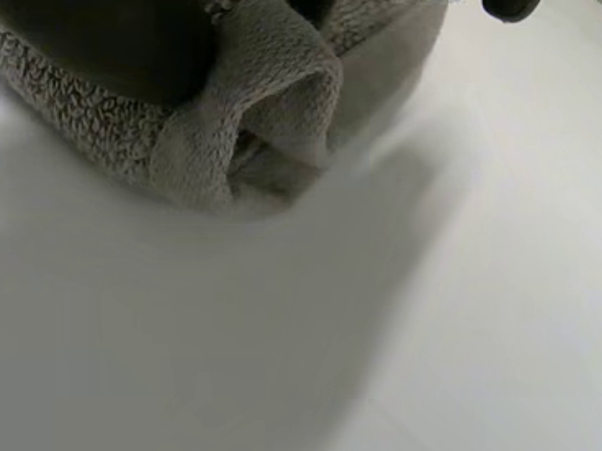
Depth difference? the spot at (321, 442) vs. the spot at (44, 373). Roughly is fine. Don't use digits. three centimetres
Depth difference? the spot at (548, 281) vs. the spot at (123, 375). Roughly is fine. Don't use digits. ten centimetres
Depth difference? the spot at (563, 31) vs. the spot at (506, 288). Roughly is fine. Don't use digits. eighteen centimetres
